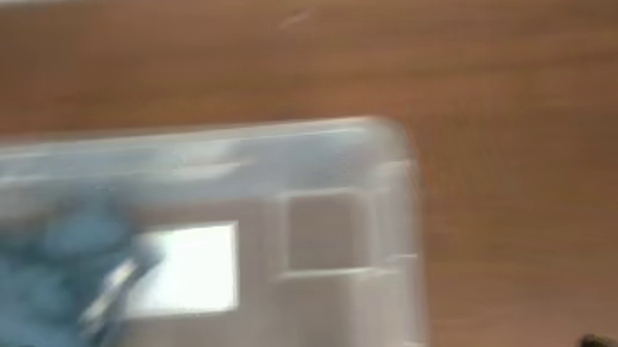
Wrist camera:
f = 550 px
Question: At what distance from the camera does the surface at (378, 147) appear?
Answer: 13.8 in

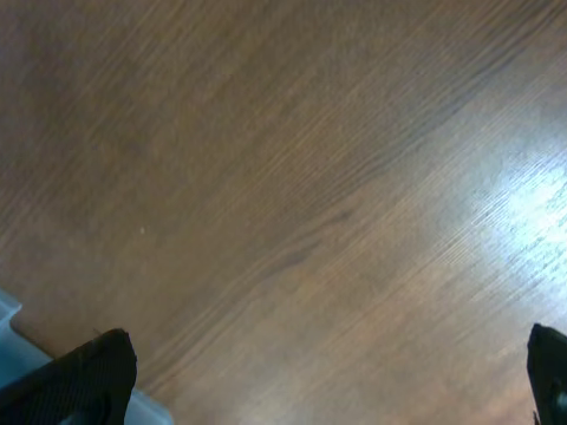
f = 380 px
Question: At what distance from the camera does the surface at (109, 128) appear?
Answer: 11.6 in

